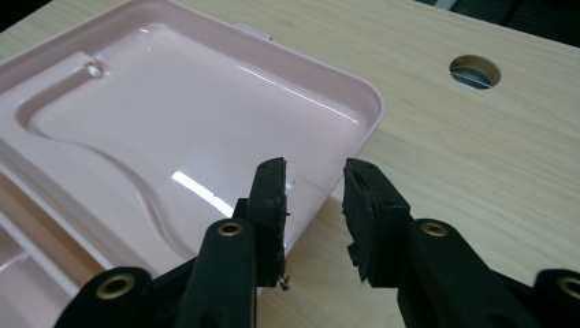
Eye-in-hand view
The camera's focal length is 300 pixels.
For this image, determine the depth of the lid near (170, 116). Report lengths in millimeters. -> Close to 196 mm.
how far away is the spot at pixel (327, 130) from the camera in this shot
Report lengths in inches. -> Looks like 7.4 in.
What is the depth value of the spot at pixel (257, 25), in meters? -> Estimated at 0.368 m.
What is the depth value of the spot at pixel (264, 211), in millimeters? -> It's 73 mm away.
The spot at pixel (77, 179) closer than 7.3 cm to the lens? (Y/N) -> N.
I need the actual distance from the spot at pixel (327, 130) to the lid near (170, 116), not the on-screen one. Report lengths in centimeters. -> The distance is about 10.4 cm.
